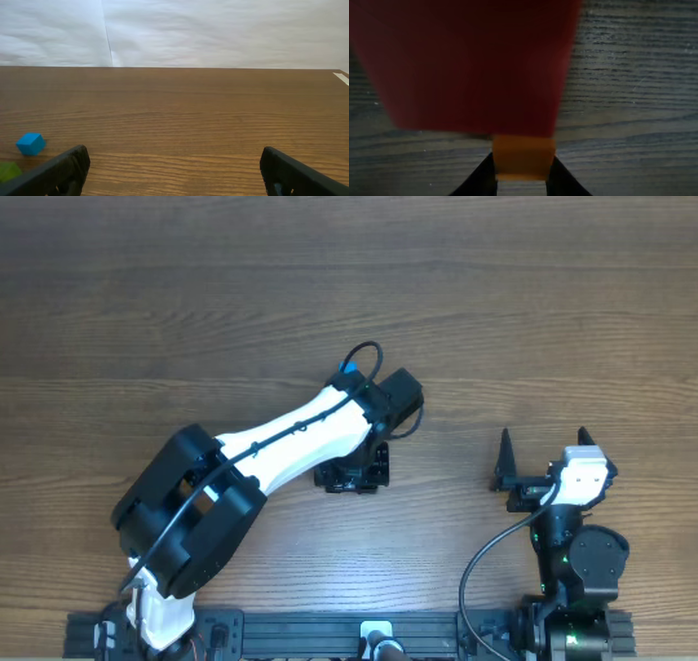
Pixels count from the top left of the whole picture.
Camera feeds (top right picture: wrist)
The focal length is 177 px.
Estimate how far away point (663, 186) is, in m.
0.131
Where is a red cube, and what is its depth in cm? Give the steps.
Pixel: (469, 65)
Opposite edges: (365, 68), (567, 68)
Size in pixels = 567 - 365 = 202 px
Actual size ≈ 9.0 cm
Depth = focal length * actual size / size in pixels = 177 * 9.0 / 202 = 7.9 cm
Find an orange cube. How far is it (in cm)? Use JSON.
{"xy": [523, 155], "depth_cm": 8.0}
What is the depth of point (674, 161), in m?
0.114
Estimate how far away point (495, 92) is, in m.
0.079
